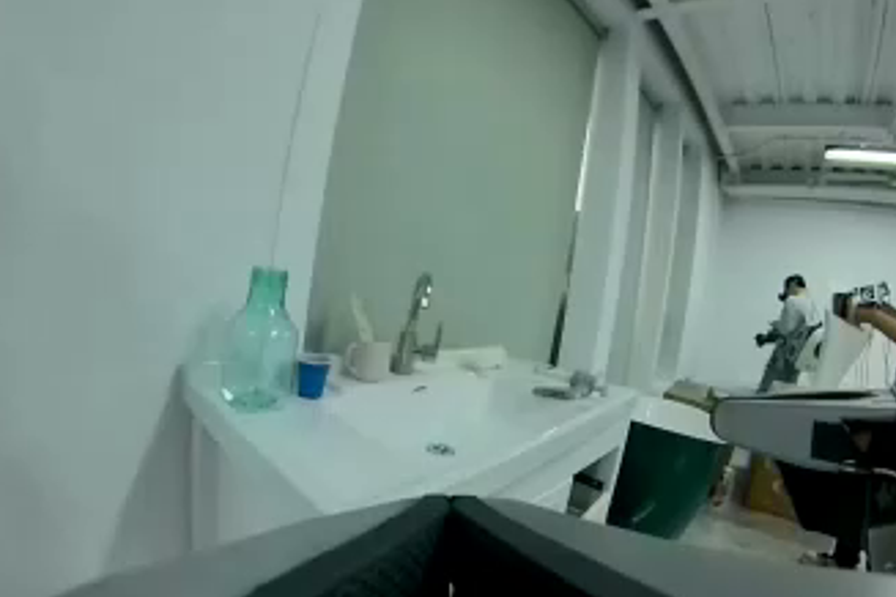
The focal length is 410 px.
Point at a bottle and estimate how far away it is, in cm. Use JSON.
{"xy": [258, 365], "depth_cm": 64.8}
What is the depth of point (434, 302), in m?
1.330
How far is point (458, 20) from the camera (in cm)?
124.8
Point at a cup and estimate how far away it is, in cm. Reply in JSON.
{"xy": [368, 360], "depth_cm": 87.2}
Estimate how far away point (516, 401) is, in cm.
92.4
